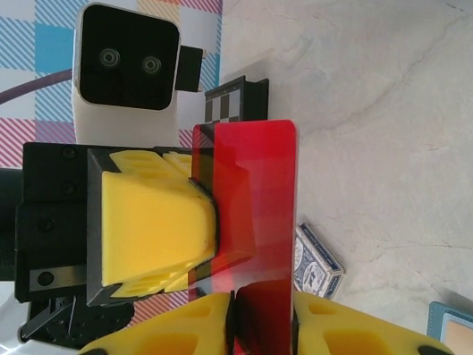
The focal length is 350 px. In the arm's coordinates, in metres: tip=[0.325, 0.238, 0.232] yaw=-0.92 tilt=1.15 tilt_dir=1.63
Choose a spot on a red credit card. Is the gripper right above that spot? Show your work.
Red credit card: pixel (244, 162)
Spot straight below the gripper: (260, 309)
Error right in the picture ≈ 0.008 m, after correcting for the viewing angle (in raw pixels, the point is left of the landing spot)
Error up in the picture ≈ 0.038 m
Picture right, in the arm's axes = (cos(yaw), sin(yaw)) = (cos(-0.92), sin(-0.92)) = (0.606, -0.796)
Picture up, in the arm's axes = (-sin(yaw), cos(yaw)) = (0.796, 0.606)
Move = error right × picture right + error up × picture up = 0.008 × (0.606, -0.796) + 0.038 × (0.796, 0.606) = (0.035, 0.017) m
Target = tip + move = (0.325, 0.238) + (0.035, 0.017) = (0.360, 0.255) m
Length of the move = √(0.035² + 0.017²) = 0.039 m
Lined up (within 0.02 m)? 0.039 ≥ 0.02, so no
